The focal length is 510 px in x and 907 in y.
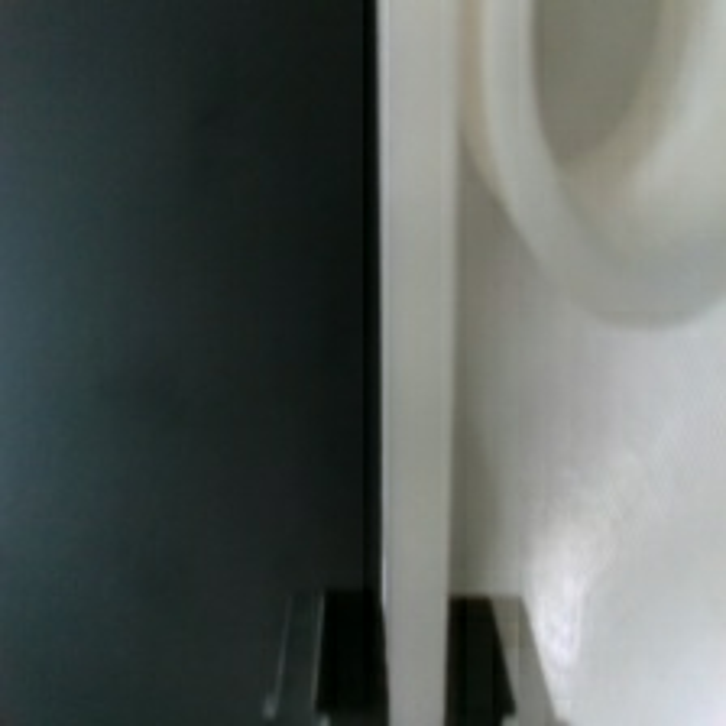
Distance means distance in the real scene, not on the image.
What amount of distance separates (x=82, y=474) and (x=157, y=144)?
0.042 metres

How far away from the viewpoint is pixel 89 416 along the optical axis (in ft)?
0.328

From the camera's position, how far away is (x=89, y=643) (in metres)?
0.111

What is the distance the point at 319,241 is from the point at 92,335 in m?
0.044

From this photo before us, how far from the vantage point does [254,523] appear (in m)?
0.103

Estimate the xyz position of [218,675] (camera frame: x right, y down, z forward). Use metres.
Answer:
(-0.032, 0.039, 0.111)

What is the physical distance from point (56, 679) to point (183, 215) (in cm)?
6.9

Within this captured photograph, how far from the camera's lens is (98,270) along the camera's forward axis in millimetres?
94

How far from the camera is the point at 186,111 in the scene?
0.087m

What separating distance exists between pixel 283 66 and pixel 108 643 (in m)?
0.079

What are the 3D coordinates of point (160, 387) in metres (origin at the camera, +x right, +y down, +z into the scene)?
(-0.040, 0.003, 0.098)

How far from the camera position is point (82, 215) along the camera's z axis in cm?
9.2

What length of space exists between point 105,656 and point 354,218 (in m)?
0.080

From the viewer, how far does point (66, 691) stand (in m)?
0.114

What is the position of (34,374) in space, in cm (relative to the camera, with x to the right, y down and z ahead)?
(-6.4, 0.2, 9.9)

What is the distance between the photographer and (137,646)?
0.110 m

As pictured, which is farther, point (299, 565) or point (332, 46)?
point (299, 565)

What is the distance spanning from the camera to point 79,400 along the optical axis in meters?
0.099

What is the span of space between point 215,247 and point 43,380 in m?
0.038
